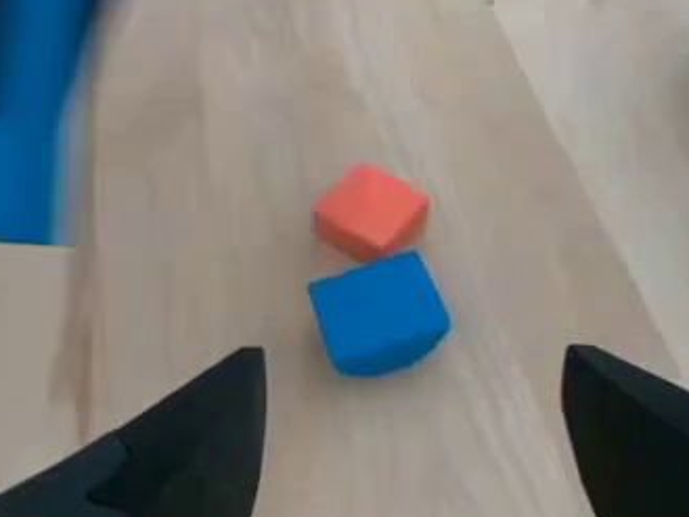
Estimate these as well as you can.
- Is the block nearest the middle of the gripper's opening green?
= No, it's blue.
- How far does the camera sit from the blue cube at (x=380, y=315)? In inches, please. A rough figure will do. Just the number.
= 8
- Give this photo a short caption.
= Two colourful blocks rest on a light wood surface in front of an open gripper.
- Of the two, the spot at pixel (x=279, y=476) and the spot at pixel (x=197, y=388), which one is farther back?
= spot at pixel (x=279, y=476)
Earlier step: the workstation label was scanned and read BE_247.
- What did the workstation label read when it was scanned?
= BE_247
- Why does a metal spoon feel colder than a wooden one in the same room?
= Metal conducts heat away from your hand faster than wood does.
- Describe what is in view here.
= A blue block and a smaller orange-red block sit close together on a pale wooden surface. Two dark gripper fingers reach in from the bottom corners, one on each side. A blurry blue object is partly visible at the upper left.
- Need depth of the spot at pixel (x=518, y=185) from the camera. In inches, please. A rough figure will do. Just the number.
= 10
